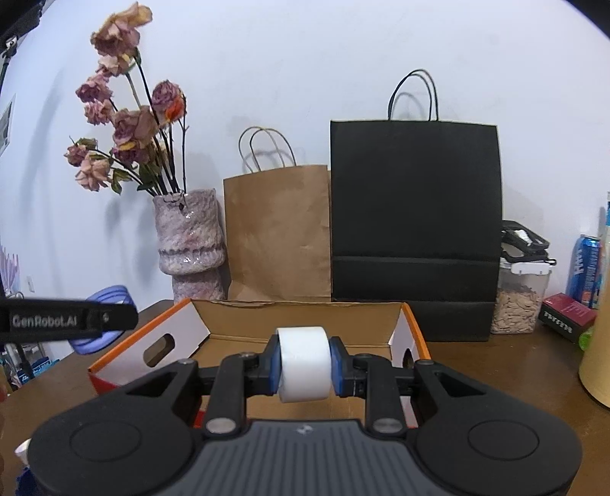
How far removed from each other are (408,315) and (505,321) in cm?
20.4

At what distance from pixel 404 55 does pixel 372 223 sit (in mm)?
347

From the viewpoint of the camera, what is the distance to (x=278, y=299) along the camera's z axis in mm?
493

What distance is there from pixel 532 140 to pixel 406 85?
0.871ft

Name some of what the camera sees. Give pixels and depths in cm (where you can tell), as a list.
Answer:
- blue lid (108, 298)
- brown table (495, 367): 30.7 cm
- seed jar (518, 298): 36.0 cm

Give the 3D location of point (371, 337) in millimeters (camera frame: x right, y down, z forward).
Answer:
(95, 87, 395)

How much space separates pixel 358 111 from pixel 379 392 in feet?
1.635

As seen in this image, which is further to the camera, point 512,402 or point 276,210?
point 276,210

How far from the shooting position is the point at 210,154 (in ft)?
1.754

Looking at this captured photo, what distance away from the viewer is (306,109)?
0.463 metres

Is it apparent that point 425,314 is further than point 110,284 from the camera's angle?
No

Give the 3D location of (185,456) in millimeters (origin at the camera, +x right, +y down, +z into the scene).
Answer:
(-23, 35, 43)

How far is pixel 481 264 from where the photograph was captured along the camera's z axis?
35.3 cm

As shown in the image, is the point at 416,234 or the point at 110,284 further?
the point at 110,284

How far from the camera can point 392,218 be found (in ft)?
1.242

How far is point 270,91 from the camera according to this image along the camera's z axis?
18.41 inches

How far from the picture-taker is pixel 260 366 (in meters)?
0.102

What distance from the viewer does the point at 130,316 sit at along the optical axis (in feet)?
0.487
